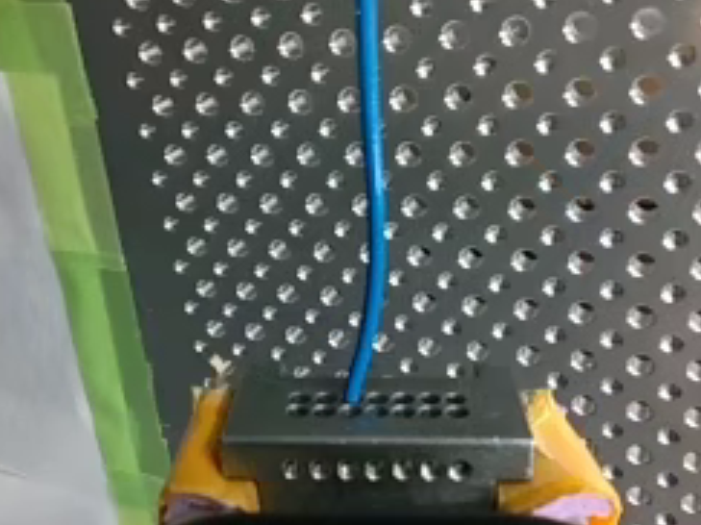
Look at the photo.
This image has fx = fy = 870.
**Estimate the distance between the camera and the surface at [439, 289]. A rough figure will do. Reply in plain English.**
Estimated at 33 cm.

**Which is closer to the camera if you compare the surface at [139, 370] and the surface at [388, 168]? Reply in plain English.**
Pretty sure it's the surface at [388, 168].

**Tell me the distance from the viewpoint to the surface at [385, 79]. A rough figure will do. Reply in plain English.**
Approximately 30 cm.

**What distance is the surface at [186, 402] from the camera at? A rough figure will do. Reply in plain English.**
About 41 cm from the camera.

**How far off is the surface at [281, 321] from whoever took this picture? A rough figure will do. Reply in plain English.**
37 cm, roughly.

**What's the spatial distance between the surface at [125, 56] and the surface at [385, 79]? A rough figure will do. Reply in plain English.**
Roughly 11 cm in a straight line.

